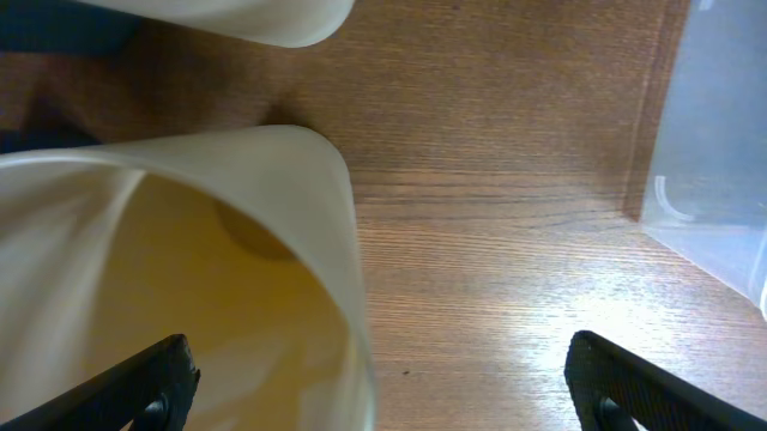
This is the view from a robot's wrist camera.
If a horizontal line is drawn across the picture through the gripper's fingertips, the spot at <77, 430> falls below it.
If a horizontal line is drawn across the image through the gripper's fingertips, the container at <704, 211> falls above it.
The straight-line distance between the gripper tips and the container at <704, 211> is 25.3 centimetres.
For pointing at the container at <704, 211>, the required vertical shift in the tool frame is down.
